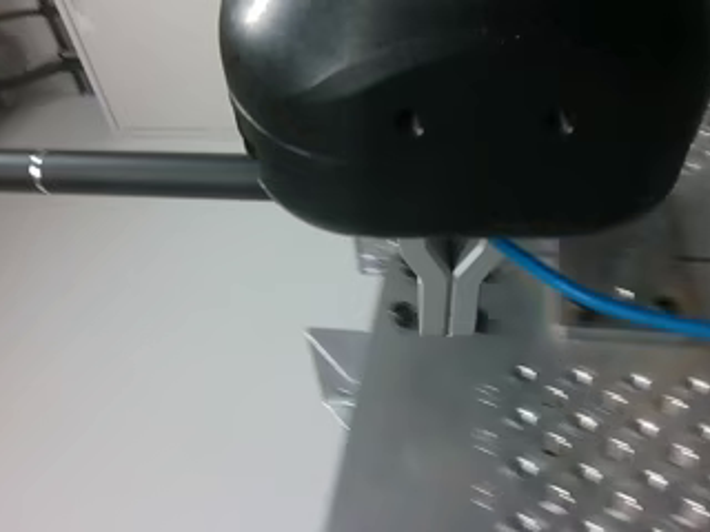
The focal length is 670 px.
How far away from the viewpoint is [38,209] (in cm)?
160.0

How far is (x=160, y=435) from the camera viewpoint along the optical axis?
3.481 feet

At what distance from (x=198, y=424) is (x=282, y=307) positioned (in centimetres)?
27.2

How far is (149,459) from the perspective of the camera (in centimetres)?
102.9

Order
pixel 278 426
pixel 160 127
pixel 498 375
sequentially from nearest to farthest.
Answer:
pixel 498 375 < pixel 278 426 < pixel 160 127

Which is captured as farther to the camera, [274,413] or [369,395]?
[274,413]

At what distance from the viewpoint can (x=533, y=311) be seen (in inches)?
10.63

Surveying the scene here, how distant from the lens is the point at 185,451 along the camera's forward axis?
103.1cm

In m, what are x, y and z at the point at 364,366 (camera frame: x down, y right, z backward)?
(0.040, 0.004, -0.265)

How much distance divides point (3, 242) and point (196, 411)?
0.72 metres

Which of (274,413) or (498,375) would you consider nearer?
(498,375)

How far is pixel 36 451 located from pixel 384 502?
1.01m

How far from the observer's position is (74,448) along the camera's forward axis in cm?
106.9

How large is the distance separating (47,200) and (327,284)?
0.77m

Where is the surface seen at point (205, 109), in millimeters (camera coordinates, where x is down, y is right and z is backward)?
(-385, -368, -1707)

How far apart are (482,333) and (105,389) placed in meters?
1.02

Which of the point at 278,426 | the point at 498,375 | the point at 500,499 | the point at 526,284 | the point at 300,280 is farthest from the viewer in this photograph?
the point at 300,280

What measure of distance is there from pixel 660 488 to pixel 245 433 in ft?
2.93

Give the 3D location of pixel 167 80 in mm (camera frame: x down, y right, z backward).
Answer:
(-446, -450, -1679)

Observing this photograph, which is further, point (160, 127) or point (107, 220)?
point (160, 127)

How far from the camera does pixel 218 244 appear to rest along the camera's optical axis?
141.0 centimetres

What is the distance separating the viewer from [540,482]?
0.709ft

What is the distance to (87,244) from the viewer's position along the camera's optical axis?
147.2cm
